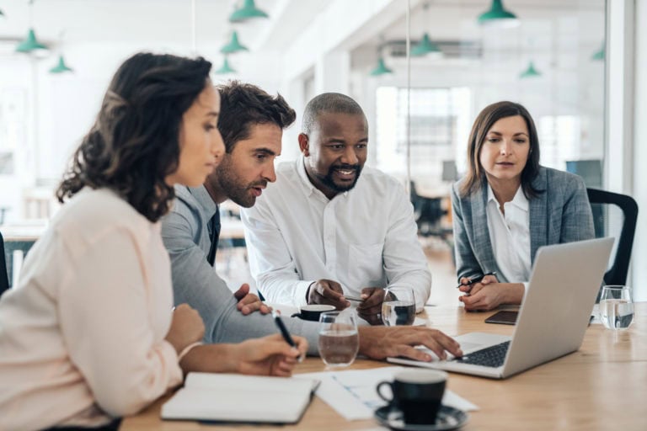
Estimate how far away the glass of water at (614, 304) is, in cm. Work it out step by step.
Endpoints: (616, 285), (616, 329)
Real size ≈ 11.4 cm
Apparent size = 329 - 285 = 44 px
Focal length ≈ 720 px
Depth = focal length * real size / apparent size = 720 * 11.4 / 44 = 186.5 cm
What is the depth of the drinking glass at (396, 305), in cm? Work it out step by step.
Endpoints: (400, 285), (400, 326)
Real size ≈ 9.2 cm
Apparent size = 326 - 285 = 41 px
Depth = focal length * real size / apparent size = 720 * 9.2 / 41 = 161.6 cm
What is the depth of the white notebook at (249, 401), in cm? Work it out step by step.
Endpoints: (173, 395), (310, 401)
Real size ≈ 22.3 cm
Apparent size = sqrt((310 - 173)^2 + (401 - 395)^2) = 137 px
Depth = focal length * real size / apparent size = 720 * 22.3 / 137 = 117.2 cm
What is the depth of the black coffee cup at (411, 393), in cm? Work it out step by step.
Endpoints: (375, 389), (445, 389)
Real size ≈ 10.1 cm
Apparent size = 445 - 375 = 70 px
Depth = focal length * real size / apparent size = 720 * 10.1 / 70 = 103.9 cm
